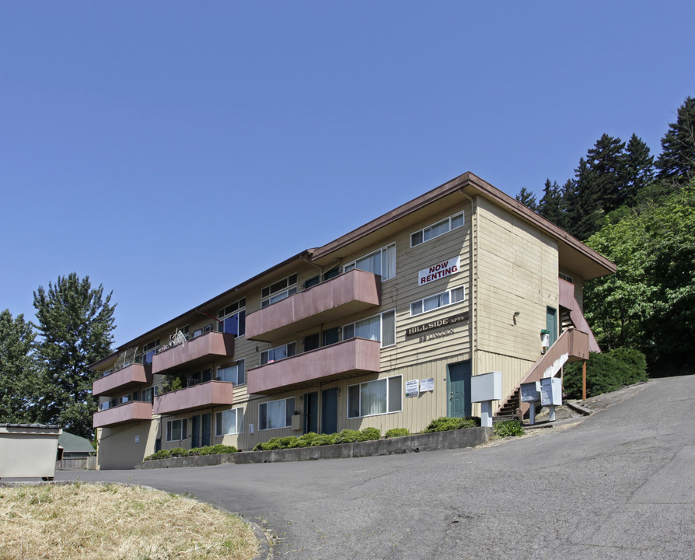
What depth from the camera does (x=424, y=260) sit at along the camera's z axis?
81.8 ft

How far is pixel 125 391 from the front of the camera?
48.8 m

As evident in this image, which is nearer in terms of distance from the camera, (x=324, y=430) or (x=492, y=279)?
(x=492, y=279)

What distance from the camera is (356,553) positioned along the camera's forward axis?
8523mm

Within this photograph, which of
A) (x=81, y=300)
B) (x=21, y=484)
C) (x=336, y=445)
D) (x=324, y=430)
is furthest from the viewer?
(x=81, y=300)

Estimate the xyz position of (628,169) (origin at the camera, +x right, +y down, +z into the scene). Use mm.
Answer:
(28015, -10966, 72625)

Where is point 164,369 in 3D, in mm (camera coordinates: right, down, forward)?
(-9958, 4884, 39625)

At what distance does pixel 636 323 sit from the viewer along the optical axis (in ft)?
116

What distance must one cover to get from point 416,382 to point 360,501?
41.0ft

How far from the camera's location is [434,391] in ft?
76.1

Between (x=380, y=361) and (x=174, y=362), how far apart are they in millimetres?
16136

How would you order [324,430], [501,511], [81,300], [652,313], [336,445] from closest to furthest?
[501,511] → [336,445] → [324,430] → [652,313] → [81,300]

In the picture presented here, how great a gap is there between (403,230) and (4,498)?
1771 centimetres

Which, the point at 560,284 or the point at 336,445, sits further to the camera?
the point at 560,284

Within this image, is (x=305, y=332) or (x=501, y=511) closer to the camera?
(x=501, y=511)

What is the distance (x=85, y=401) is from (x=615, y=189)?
53614mm

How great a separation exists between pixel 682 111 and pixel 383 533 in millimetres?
75619

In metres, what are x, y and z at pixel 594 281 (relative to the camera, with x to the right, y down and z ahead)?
(12.63, 0.10, 37.28)

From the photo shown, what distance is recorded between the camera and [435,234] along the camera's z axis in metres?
24.8

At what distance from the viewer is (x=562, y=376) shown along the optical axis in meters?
24.4

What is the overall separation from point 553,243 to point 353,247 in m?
7.49

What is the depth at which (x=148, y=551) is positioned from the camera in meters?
8.22

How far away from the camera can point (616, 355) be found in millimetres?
25938
